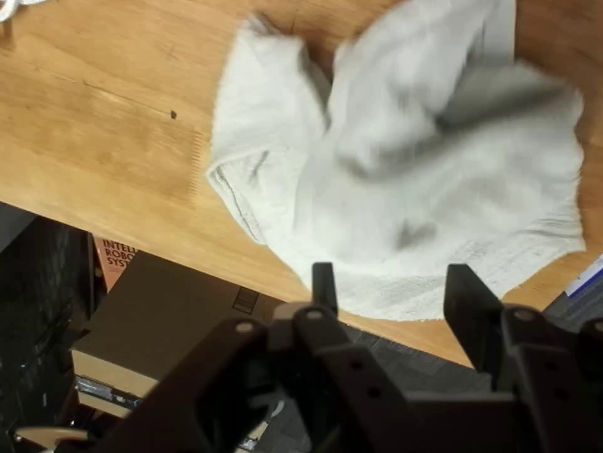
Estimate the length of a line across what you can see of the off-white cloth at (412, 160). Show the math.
Actual size ≈ 21.5 cm
Edge pixels: (210, 162), (583, 159)
Size in the image = √((583 - 210)² + (162 - 159)²) = 373 px
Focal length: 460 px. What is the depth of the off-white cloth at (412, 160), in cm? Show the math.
Distance = focal length × actual size / size in the image = 460 × 21.5 / 373 = 26.5 cm
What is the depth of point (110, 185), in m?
0.362
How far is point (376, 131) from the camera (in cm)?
23.7
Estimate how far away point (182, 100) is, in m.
0.297
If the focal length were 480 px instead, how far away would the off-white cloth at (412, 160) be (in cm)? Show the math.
Distance = focal length × actual size / size in the image = 480 × 21.5 / 373 = 27.7 cm
